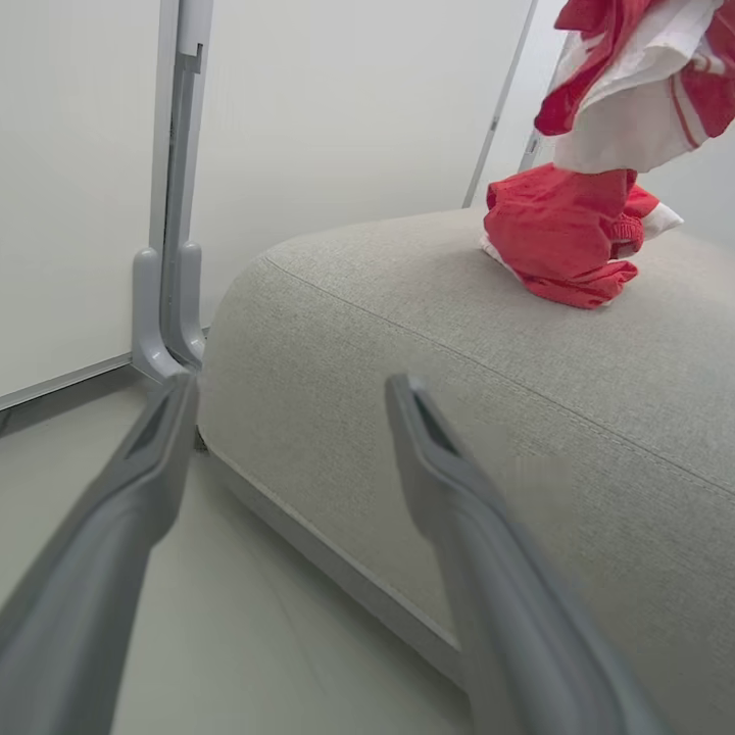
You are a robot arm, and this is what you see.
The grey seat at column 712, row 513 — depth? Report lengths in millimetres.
Somewhere near 275mm.
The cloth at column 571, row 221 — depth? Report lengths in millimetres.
Somewhere near 372mm.
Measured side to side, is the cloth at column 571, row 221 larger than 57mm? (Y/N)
Y.
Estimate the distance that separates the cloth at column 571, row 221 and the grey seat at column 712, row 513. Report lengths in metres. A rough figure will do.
approx 0.22m
